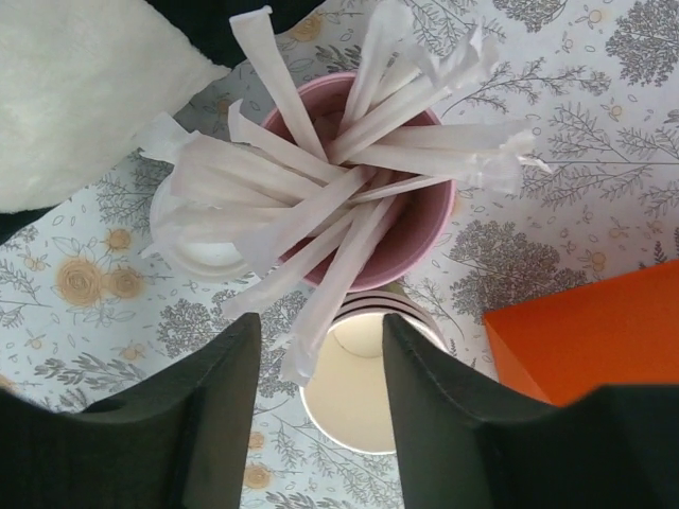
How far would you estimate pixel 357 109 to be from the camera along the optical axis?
238 millimetres

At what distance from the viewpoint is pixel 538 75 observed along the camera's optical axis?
35.5 cm

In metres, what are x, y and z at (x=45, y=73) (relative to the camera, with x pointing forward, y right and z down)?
(0.189, -0.124, -0.076)

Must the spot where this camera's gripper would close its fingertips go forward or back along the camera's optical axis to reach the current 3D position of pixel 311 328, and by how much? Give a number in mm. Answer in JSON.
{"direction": "forward", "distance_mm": 39}

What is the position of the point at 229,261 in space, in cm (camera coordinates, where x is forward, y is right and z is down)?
(36.5, -8.8, 0.6)

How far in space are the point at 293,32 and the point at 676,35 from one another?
29.0 centimetres

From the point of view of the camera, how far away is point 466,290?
1.282 ft

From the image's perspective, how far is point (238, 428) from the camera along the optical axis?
0.358 feet

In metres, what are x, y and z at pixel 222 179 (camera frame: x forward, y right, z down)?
(0.178, -0.046, -0.029)

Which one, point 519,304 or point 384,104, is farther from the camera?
point 519,304

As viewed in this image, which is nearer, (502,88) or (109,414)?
(109,414)

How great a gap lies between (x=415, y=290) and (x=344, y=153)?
0.544 ft

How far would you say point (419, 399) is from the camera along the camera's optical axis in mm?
92

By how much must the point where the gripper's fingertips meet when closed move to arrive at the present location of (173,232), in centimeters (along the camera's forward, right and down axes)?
(2.6, -5.9, -2.9)

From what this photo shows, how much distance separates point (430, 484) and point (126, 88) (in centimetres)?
22.1

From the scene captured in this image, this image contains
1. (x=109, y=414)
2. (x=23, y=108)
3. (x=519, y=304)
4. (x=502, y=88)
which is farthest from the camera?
(x=519, y=304)

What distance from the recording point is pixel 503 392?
81 mm

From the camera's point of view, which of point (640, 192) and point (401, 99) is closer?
point (401, 99)

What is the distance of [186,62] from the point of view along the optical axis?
232 millimetres

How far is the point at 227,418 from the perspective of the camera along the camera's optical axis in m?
0.098

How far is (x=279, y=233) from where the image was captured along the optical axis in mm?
181

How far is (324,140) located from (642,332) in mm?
237

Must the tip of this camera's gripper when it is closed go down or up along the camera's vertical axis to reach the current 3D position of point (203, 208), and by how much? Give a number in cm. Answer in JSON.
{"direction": "up", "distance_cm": 3.9}

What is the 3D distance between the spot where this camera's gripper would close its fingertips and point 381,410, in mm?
173

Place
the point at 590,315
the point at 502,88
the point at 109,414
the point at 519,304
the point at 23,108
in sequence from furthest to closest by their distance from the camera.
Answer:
1. the point at 519,304
2. the point at 502,88
3. the point at 590,315
4. the point at 23,108
5. the point at 109,414

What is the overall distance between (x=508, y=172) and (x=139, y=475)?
15.5cm

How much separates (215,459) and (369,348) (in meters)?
0.288
